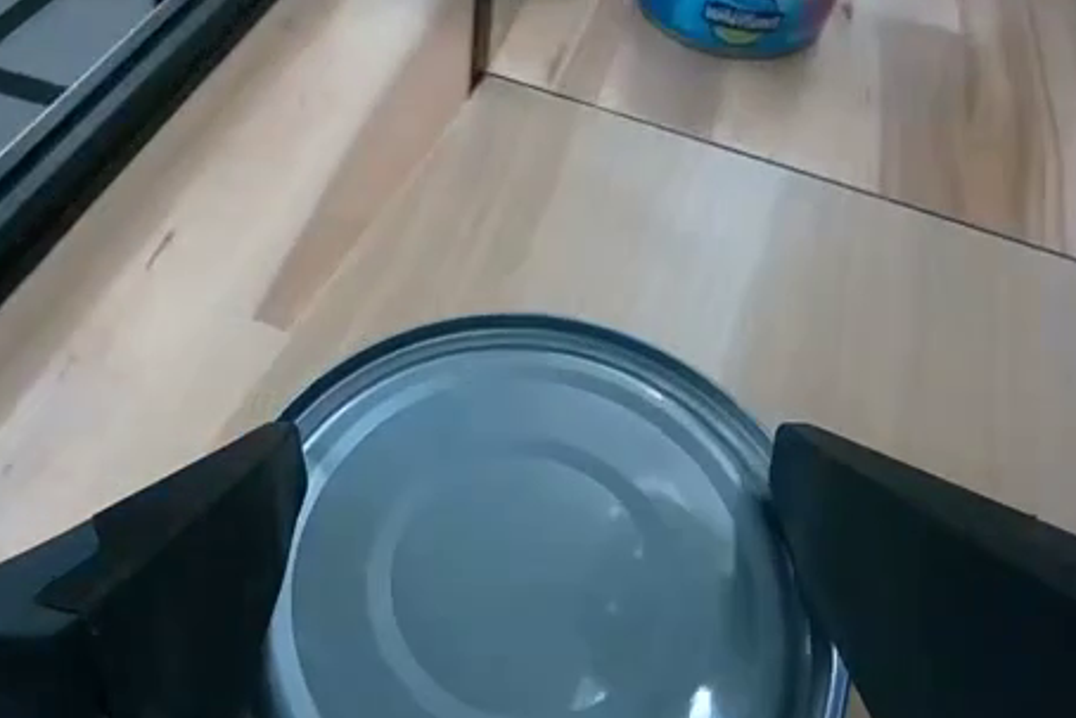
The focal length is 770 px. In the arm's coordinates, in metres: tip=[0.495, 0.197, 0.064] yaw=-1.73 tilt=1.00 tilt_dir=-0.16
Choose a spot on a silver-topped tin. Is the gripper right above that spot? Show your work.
Silver-topped tin: pixel (529, 548)
Spot straight below the gripper: (544, 482)
Error right in the picture ≈ -0.003 m
Error up in the picture ≈ -0.010 m
Picture right, in the arm's axes = (cos(yaw), sin(yaw)) = (cos(-1.73), sin(-1.73)) = (-0.159, -0.987)
Picture up, in the arm's axes = (-sin(yaw), cos(yaw)) = (0.987, -0.159)
Move = error right × picture right + error up × picture up = -0.003 × (-0.159, -0.987) + (-0.010) × (0.987, -0.159) = (-0.009, 0.005) m
Goal = tip + move = (0.495, 0.197) + (-0.009, 0.005) = (0.486, 0.202) m
Length of the move = √((-0.009)² + 0.005²) = 0.010 m
Lined up (within 0.02 m)? 0.010 < 0.02, so yes
